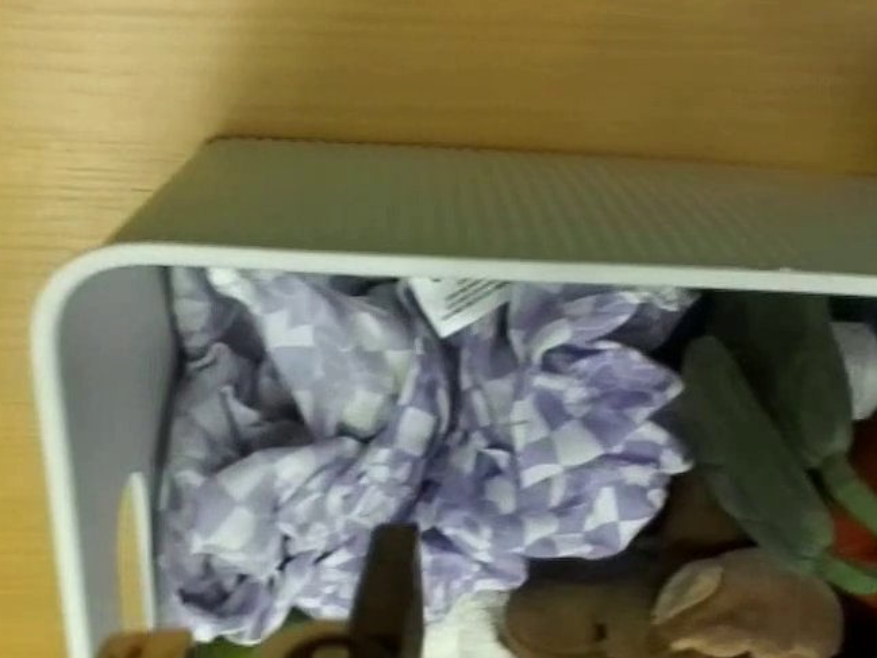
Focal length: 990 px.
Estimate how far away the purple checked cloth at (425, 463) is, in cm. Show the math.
True span ≈ 17.5 cm
Edges: (168, 452), (670, 474)
Apparent span = √((670 − 168)² + (474 − 452)²) = 502 px
Distance from the camera = focal length × true span ÷ apparent span = 990 × 17.5 ÷ 502 = 34.5 cm
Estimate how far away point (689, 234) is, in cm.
28.1
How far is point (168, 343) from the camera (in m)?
0.36
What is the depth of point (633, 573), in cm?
36.0
